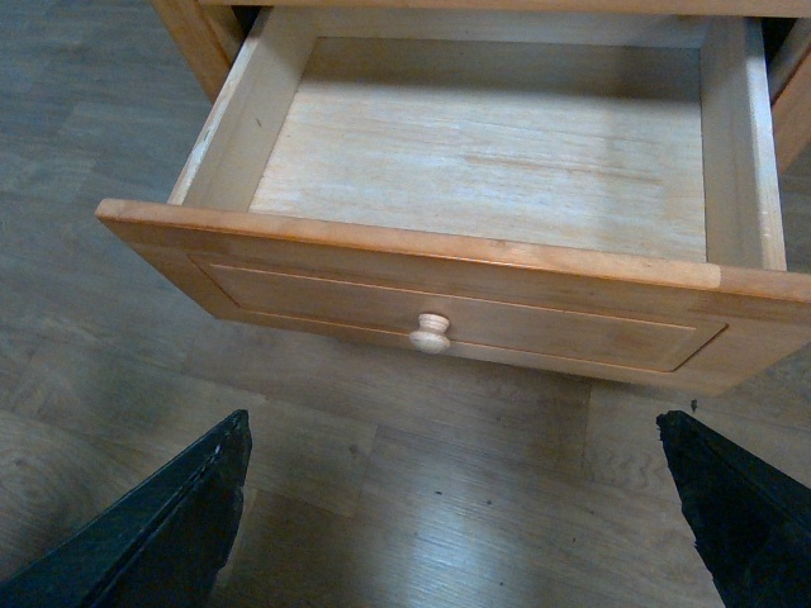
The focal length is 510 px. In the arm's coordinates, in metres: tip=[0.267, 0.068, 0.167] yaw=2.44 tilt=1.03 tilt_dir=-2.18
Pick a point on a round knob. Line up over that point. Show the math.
Round knob: pixel (431, 333)
Spot straight below the gripper: (478, 552)
Error right in the picture ~ -0.018 m
Error up in the picture ~ 0.099 m
Picture right, in the arm's axes = (cos(yaw), sin(yaw)) = (cos(2.44), sin(2.44)) = (-0.764, 0.645)
Picture up, in the arm's axes = (-sin(yaw), cos(yaw)) = (-0.645, -0.764)
Move = error right * picture right + error up * picture up = -0.018 * (-0.764, 0.645) + 0.099 * (-0.645, -0.764) = (-0.050, -0.087) m
New position = tip + move = (0.267, 0.068) + (-0.050, -0.087) = (0.217, -0.019) m
Distance to move = sqrt((-0.050)**2 + (-0.087)**2) = 0.100 m
Already lined up (within 0.02 m)? 0.100 >= 0.02, so no
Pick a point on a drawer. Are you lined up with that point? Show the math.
Drawer: pixel (482, 166)
Spot straight below the gripper: (478, 552)
Error right in the picture ~ 0.020 m
Error up in the picture ~ 0.251 m
Picture right, in the arm's axes = (cos(yaw), sin(yaw)) = (cos(2.44), sin(2.44)) = (-0.764, 0.645)
Picture up, in the arm's axes = (-sin(yaw), cos(yaw)) = (-0.645, -0.764)
Move = error right * picture right + error up * picture up = 0.020 * (-0.764, 0.645) + 0.251 * (-0.645, -0.764) = (-0.177, -0.179) m
New position = tip + move = (0.267, 0.068) + (-0.177, -0.179) = (0.090, -0.111) m
Distance to move = sqrt((-0.177)**2 + (-0.179)**2) = 0.252 m
Lined up (within 0.02 m)? 0.252 >= 0.02, so no
